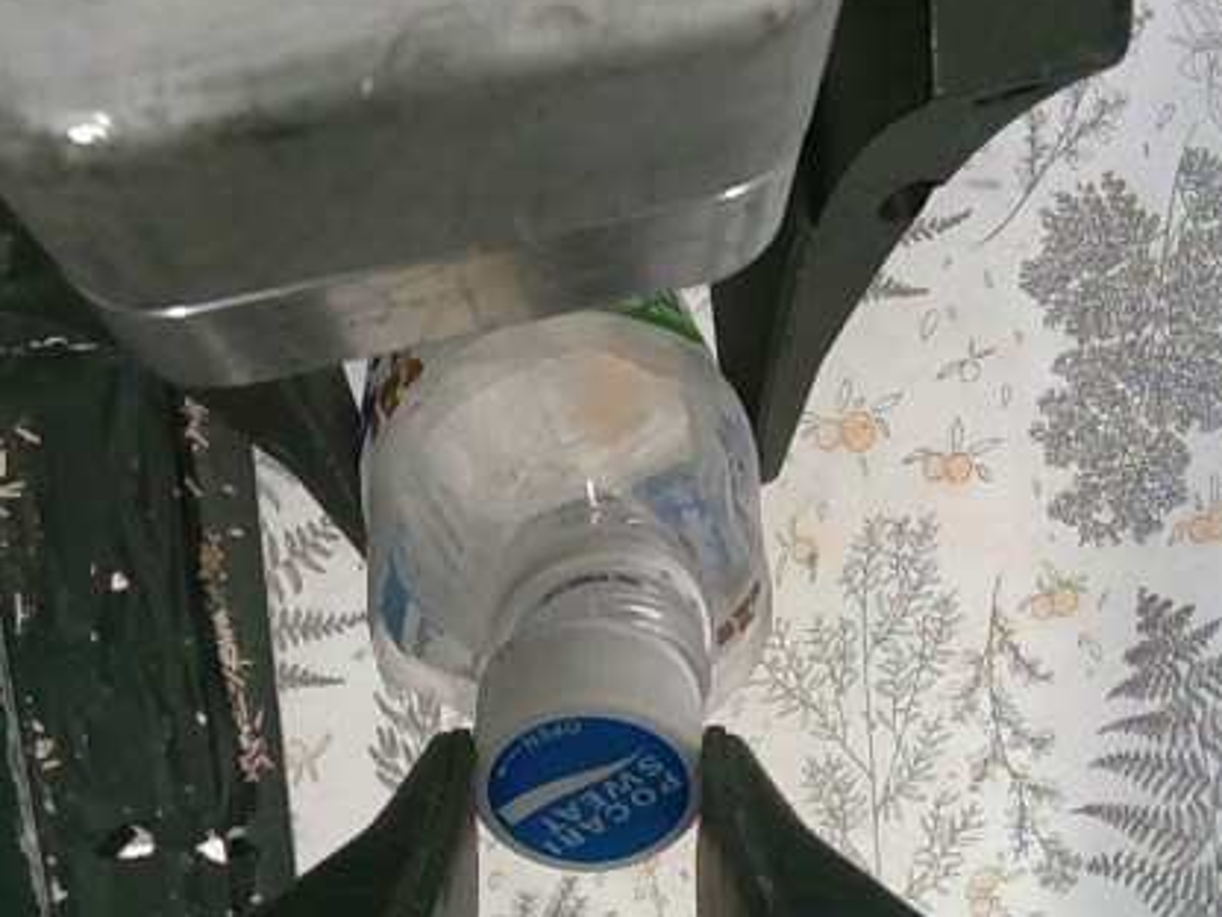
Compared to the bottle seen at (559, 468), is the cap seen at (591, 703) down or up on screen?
down
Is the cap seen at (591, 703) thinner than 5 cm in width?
yes
